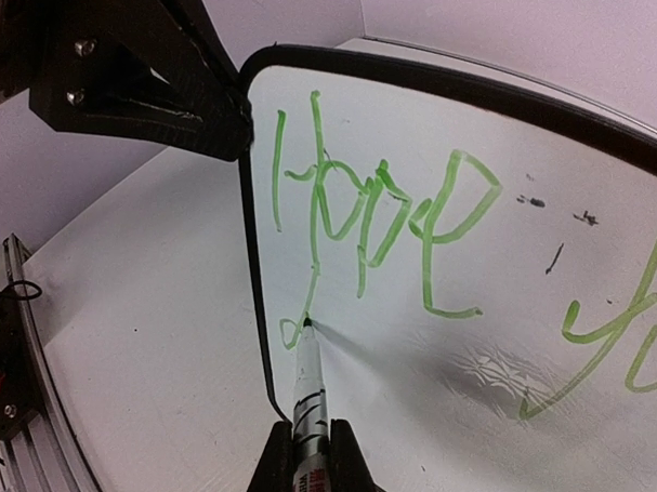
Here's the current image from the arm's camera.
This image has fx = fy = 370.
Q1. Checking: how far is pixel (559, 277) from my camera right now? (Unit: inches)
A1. about 2.9 inches

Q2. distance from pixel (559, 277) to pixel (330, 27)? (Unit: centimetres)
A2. about 69.9 centimetres

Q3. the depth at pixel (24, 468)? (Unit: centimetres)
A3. about 21.0 centimetres

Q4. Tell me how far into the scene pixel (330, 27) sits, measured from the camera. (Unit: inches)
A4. about 24.7 inches

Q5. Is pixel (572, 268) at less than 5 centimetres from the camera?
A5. no

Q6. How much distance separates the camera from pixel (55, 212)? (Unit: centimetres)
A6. about 43.4 centimetres

